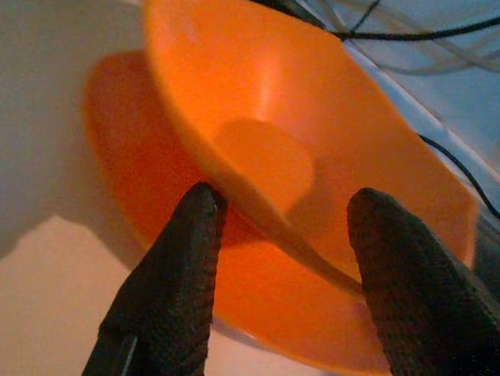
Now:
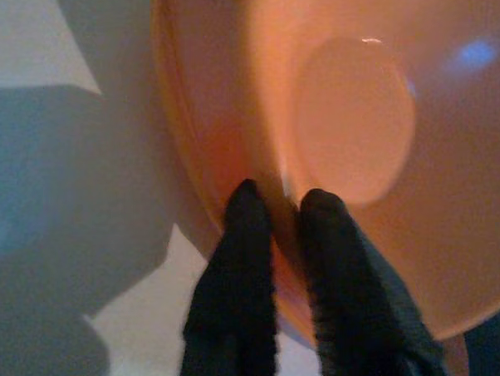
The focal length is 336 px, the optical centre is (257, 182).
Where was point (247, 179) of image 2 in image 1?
on the gripper
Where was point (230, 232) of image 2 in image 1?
on the gripper
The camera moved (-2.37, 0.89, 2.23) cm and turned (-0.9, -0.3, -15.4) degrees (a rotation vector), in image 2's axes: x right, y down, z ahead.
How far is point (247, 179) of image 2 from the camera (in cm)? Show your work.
Match in image 1: it moves with the camera, so can't triangulate
Depth: about 8.9 cm
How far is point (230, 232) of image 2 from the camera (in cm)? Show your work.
Match in image 1: it moves with the camera, so can't triangulate
Depth: about 7.3 cm
